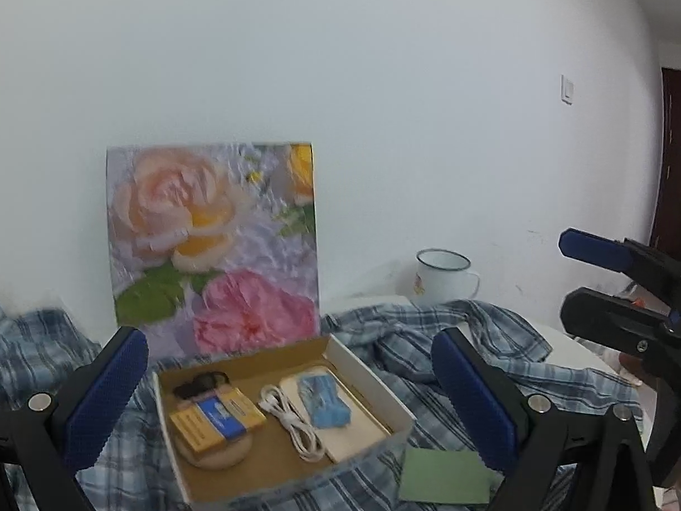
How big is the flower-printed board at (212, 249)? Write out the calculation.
Physical size ≈ 29.2 cm
Endpoints: (208, 145), (217, 351)
Apparent size = √((217 − 208)² + (351 − 145)²) = 206 px
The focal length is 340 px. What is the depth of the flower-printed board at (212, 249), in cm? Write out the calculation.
Distance from the camera = focal length × physical size ÷ apparent size = 340 × 29.2 ÷ 206 = 48.2 cm
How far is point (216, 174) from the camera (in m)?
0.463
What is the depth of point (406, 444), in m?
0.307
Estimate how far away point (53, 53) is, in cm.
36.5
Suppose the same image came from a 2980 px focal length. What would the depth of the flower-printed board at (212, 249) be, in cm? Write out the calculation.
Distance from the camera = focal length × physical size ÷ apparent size = 2980 × 29.2 ÷ 206 = 422.4 cm
